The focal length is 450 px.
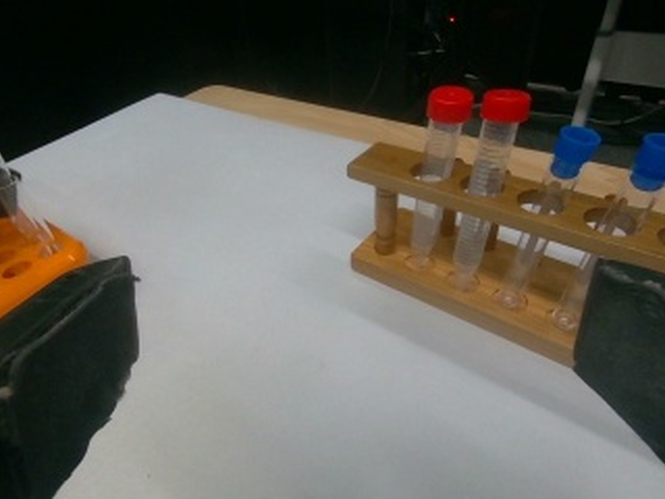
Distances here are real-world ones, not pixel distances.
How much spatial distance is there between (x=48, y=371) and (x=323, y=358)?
0.709 ft

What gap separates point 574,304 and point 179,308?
0.24 m

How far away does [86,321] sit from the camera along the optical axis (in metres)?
0.07

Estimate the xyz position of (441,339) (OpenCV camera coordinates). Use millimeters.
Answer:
(64, 54, 271)

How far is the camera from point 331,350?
0.886ft

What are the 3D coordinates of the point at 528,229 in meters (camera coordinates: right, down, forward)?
(0.094, -0.009, 0.221)

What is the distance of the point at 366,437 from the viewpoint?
0.23 metres

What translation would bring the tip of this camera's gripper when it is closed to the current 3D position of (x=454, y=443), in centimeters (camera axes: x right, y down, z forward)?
(5.6, 8.8, 10.9)

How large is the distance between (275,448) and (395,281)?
0.13 m

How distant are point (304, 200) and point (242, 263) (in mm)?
91

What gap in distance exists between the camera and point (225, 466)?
220 mm

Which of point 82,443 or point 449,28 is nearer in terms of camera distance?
point 82,443

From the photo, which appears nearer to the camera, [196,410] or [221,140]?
[196,410]

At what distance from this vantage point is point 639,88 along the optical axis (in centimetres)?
182.7

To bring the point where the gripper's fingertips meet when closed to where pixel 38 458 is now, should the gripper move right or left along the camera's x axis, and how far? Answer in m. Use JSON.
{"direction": "left", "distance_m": 0.041}

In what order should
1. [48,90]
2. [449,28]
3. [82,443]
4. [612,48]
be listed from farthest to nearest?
1. [449,28]
2. [612,48]
3. [48,90]
4. [82,443]

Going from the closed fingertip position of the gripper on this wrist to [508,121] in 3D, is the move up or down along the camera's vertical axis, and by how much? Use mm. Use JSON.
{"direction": "up", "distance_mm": 66}

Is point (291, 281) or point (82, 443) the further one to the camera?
point (291, 281)

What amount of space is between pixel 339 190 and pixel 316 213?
0.125ft

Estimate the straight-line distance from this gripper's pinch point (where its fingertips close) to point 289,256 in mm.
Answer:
229

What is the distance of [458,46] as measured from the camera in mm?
1958

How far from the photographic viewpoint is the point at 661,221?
0.21 metres

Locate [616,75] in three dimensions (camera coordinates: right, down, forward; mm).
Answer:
(899, -552, 1472)

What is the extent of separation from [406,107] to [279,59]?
0.50 m

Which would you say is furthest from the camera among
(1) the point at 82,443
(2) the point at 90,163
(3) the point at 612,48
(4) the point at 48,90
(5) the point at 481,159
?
(3) the point at 612,48

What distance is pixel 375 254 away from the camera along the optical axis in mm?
313

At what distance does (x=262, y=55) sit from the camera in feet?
5.30
